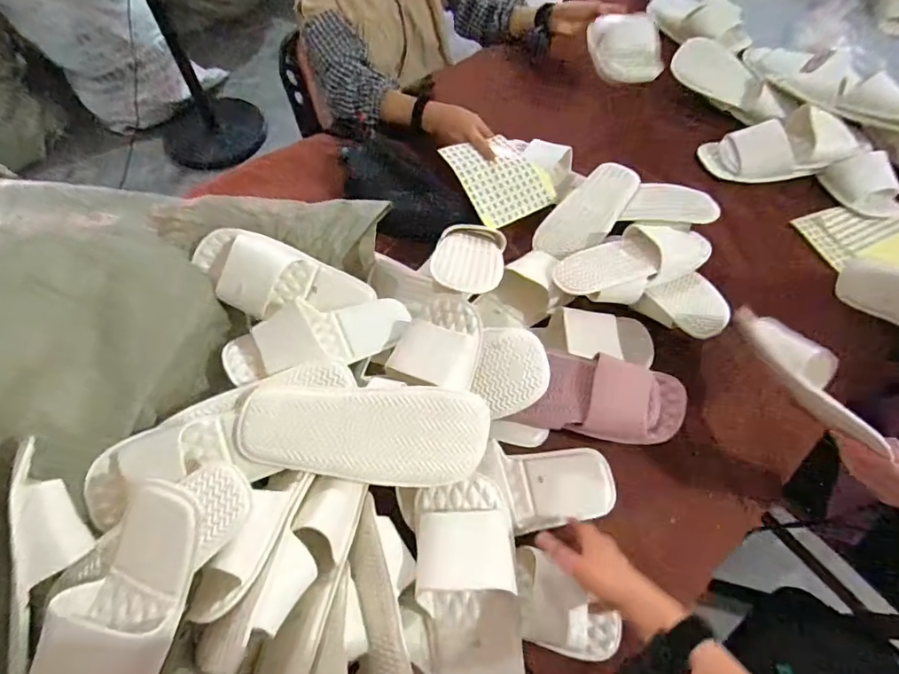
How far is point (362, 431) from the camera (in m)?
0.58
